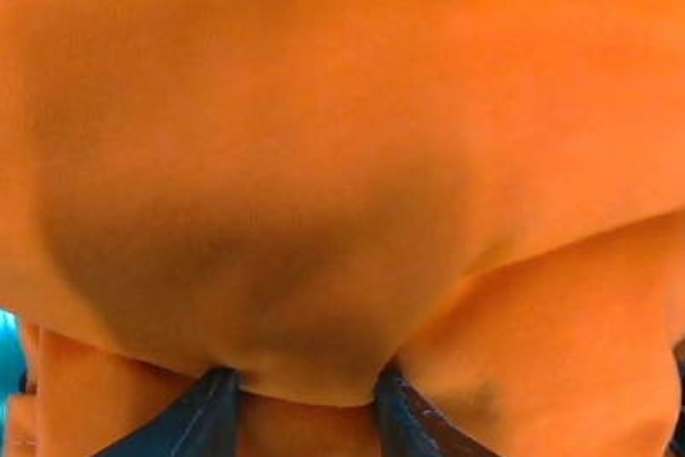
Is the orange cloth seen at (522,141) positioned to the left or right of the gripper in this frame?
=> right
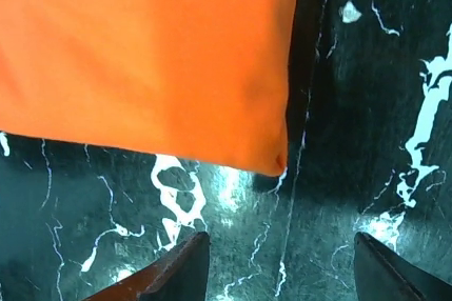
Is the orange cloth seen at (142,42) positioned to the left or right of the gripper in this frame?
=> left
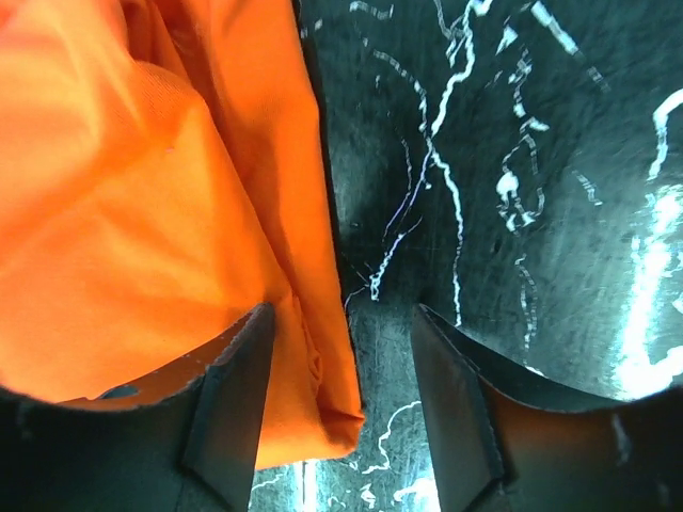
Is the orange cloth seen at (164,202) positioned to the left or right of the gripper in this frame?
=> left
